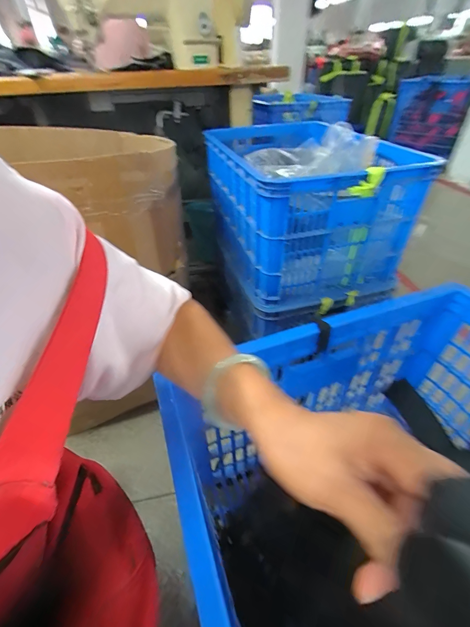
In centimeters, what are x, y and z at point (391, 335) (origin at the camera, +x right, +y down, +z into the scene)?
(31.6, 4.4, 60.1)

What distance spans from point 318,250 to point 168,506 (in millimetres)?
686

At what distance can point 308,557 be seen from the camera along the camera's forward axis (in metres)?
0.573

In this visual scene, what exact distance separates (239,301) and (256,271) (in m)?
0.203

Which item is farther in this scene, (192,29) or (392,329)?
(192,29)

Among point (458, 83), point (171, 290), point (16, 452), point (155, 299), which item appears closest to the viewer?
point (16, 452)

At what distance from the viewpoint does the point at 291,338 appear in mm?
519

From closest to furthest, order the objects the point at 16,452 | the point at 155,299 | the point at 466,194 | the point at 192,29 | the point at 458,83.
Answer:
the point at 16,452, the point at 155,299, the point at 192,29, the point at 458,83, the point at 466,194

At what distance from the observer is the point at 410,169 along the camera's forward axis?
597 mm

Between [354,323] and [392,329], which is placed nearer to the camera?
[354,323]

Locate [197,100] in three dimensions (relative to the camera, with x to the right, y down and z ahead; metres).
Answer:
(-0.127, -0.714, 0.996)

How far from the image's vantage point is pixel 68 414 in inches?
7.37

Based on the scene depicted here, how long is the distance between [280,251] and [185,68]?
77.7 cm

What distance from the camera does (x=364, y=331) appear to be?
563mm

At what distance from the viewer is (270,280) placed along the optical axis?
0.703 m

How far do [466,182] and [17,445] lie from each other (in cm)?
284.9

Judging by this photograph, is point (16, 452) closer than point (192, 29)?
Yes

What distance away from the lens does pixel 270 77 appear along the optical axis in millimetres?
881

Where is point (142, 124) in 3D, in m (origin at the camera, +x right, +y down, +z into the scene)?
(-0.322, -0.659, 1.034)

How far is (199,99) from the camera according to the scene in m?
0.984

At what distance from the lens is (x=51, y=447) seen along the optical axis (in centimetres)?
17.4

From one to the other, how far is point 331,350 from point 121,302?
1.401 feet

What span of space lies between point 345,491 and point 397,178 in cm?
65.5
